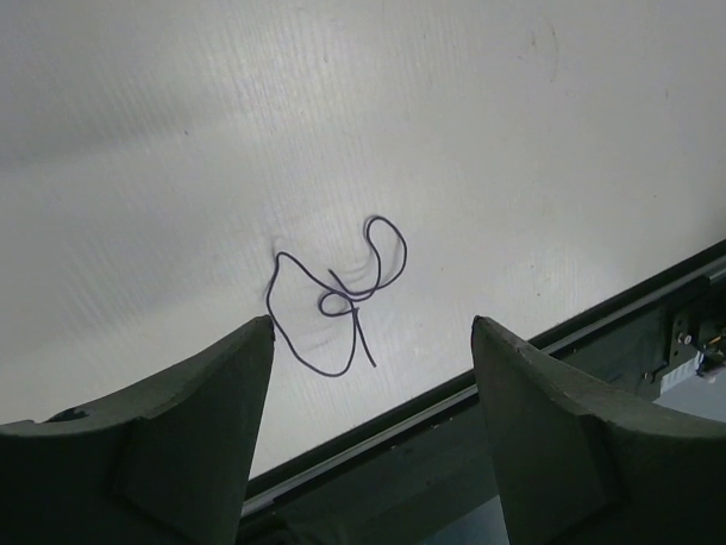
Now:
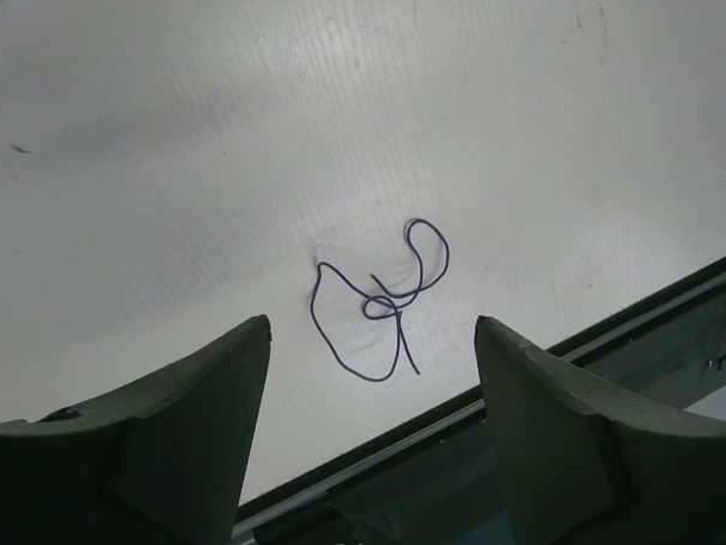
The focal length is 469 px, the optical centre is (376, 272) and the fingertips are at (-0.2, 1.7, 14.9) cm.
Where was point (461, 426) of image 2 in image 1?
[413, 432]
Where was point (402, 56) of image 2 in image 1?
[369, 53]
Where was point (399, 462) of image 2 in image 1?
[349, 469]
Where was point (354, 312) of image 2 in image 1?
[310, 307]
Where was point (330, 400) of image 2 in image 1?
[282, 399]
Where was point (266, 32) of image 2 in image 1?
[236, 15]
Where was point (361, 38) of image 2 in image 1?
[330, 32]
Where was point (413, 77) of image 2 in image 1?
[379, 75]
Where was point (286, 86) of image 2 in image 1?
[253, 71]
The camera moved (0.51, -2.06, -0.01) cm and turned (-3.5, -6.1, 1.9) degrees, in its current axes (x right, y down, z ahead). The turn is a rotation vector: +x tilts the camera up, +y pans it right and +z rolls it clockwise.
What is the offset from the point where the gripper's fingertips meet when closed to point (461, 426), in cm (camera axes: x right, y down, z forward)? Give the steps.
In image 1: (413, 432)
Lens distortion: small
Without the rotation = (413, 432) rotated by (3.5, 6.1, -1.9) degrees = (468, 401)
Parallax in y = 401 - 426 = -25 px
Pixels from centre = 401 - 272 = 129 px
Depth = (focal length · move down - pixels from centre · move ahead) / parallax = (469 · (-2.06) - 129 · (-0.01)) / (-25) = (-966.14 - (-1.29)) / (-25) = -964.85 / (-25) = 38.6 cm
Right of the camera = (x - centre x) · depth / focal length = (461 - 376) · 38.6 / 469 = 7.0 cm
Down from the camera = (y - centre y) · depth / focal length = (426 - 272) · 38.6 / 469 = 12.7 cm
From the fingertips = (right, down, depth) - fingertips = (7.0, 12.7, 38.6) - (-0.2, 1.7, 14.9) = (7.2, 11.0, 23.7) cm
Is that point where the fingertips would close? no
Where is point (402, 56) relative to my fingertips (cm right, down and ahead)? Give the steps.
In image 1: (369, 53)
Lens distortion: small
Without the rotation = (369, 53) rotated by (3.5, 6.1, -1.9) degrees = (412, 16)
Parallax in y = 16 - 56 = -40 px
Pixels from centre = 16 - 272 = -256 px
Depth = (focal length · move down - pixels from centre · move ahead) / parallax = (469 · (-2.06) - (-256) · (-0.01)) / (-40) = (-966.14 - 2.56) / (-40) = -968.7 / (-40) = 24.2 cm
Right of the camera ≈ 1.4 cm
Down from the camera ≈ -11.3 cm
From the fingertips = (right, down, depth) - fingertips = (1.4, -11.3, 24.2) - (-0.2, 1.7, 14.9) = (1.6, -13.0, 9.3) cm
Is that point where the fingertips would close? no
